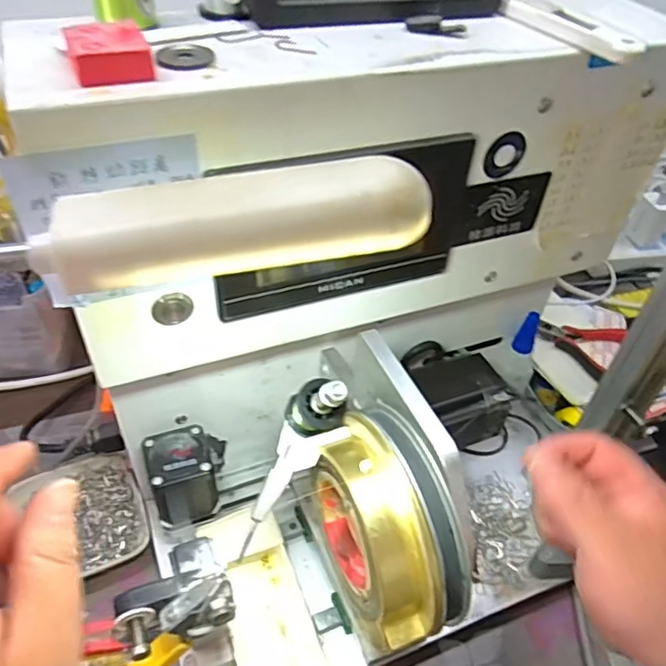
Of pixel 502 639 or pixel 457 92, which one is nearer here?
pixel 457 92

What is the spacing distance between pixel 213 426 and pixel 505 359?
9.78 inches

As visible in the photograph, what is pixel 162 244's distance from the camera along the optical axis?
12.5cm

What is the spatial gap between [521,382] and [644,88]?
256 mm

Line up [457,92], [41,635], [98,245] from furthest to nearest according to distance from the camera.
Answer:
[457,92] → [41,635] → [98,245]

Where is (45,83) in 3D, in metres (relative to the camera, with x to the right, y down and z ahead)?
(-0.109, -0.094, 0.224)

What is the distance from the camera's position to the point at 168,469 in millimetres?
377

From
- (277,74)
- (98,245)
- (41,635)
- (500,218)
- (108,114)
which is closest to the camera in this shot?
(98,245)

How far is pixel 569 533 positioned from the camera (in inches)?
11.45

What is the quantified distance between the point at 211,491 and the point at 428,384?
17.2cm

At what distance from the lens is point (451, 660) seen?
0.407 m

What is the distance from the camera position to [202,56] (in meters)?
0.252

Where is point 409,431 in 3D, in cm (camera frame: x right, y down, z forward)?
(3.8, 4.9, 29.3)

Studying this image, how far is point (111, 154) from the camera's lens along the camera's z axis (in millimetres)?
234

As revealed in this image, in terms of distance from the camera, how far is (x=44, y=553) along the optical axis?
0.187m

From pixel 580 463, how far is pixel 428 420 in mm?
85

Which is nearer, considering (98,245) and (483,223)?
(98,245)

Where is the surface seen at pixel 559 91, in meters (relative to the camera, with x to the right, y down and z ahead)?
(0.115, -0.122, 0.300)

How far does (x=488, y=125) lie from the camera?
29.7 centimetres

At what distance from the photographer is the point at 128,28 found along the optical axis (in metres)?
0.239

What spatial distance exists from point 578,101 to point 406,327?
7.26 inches

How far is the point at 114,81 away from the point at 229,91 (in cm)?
4.4
